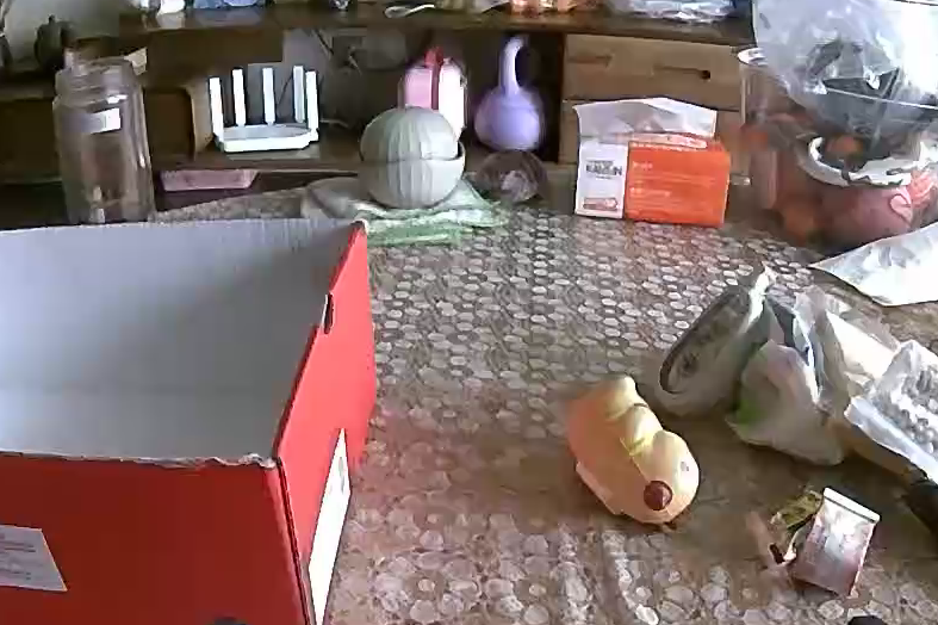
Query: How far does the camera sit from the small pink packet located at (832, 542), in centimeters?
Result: 39.2 cm
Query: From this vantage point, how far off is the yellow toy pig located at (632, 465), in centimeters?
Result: 41.7 cm
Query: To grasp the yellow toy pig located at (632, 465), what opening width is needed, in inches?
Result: 1.8 in
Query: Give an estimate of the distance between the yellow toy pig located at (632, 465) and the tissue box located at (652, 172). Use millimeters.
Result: 406 mm
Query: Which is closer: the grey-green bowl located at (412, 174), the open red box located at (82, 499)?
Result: the open red box
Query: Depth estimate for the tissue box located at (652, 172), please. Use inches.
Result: 29.4 in
